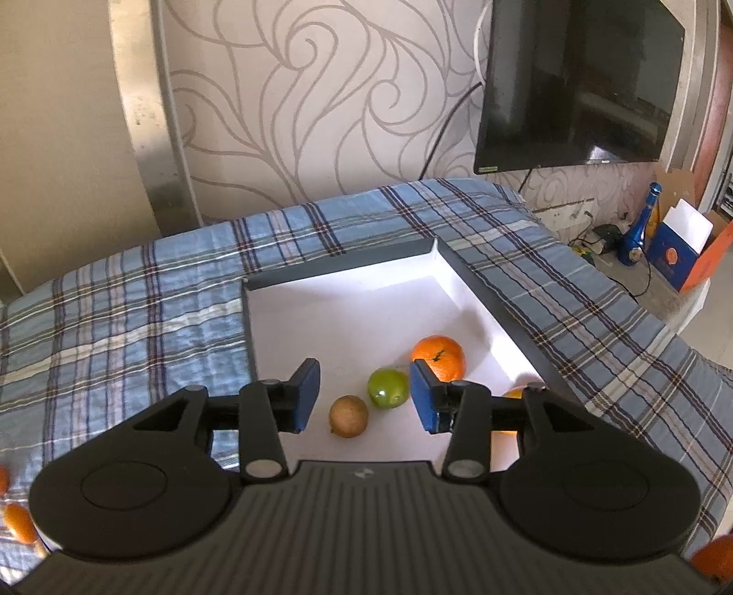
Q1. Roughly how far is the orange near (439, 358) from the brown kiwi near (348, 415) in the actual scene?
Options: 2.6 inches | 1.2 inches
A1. 2.6 inches

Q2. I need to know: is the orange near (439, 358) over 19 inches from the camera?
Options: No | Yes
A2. No

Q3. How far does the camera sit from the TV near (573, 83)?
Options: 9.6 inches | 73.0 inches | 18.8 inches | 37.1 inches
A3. 18.8 inches

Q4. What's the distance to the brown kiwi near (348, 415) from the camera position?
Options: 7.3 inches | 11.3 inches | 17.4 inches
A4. 7.3 inches

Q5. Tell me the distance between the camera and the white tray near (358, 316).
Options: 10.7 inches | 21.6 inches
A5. 10.7 inches

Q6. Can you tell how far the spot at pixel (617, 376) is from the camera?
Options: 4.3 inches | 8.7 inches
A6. 8.7 inches

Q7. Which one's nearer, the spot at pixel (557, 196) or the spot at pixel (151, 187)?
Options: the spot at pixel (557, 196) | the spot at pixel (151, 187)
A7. the spot at pixel (151, 187)

